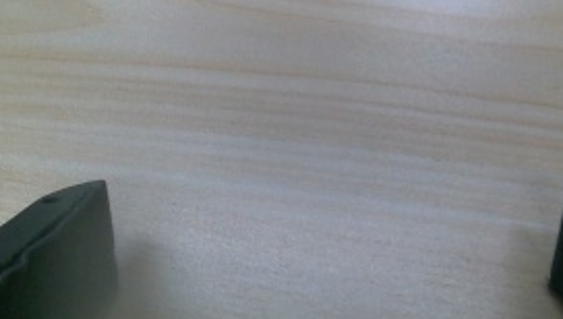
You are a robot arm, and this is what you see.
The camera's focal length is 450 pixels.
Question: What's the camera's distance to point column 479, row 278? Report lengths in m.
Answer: 0.10

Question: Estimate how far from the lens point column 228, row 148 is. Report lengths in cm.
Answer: 12

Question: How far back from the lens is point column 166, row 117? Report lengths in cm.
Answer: 12

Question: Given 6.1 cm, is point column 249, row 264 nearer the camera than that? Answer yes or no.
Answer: No.

